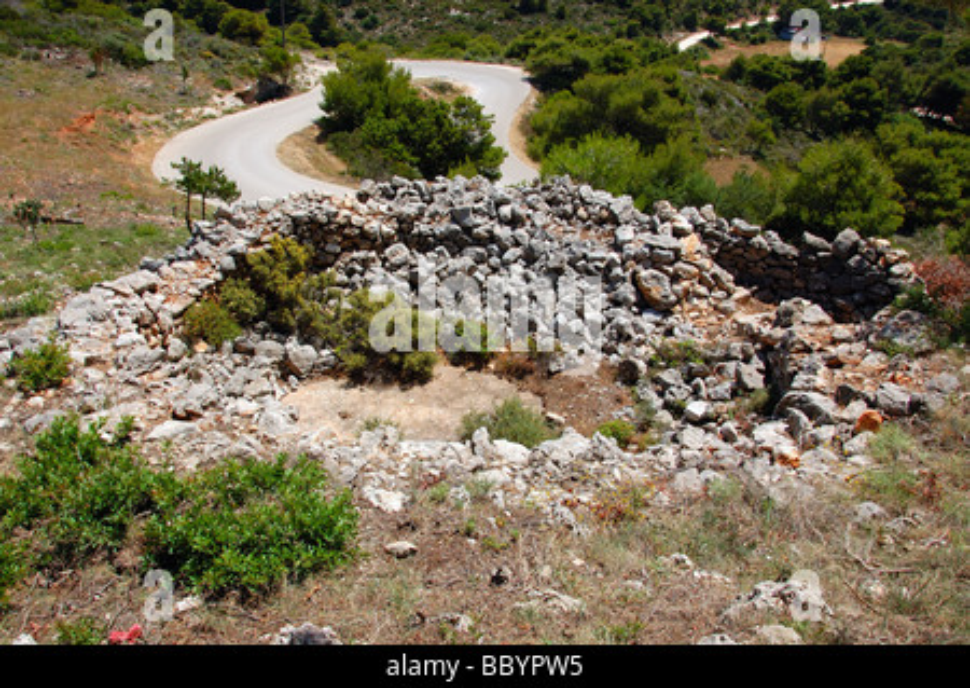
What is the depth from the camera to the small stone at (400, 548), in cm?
590.6
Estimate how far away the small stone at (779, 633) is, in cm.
465.6
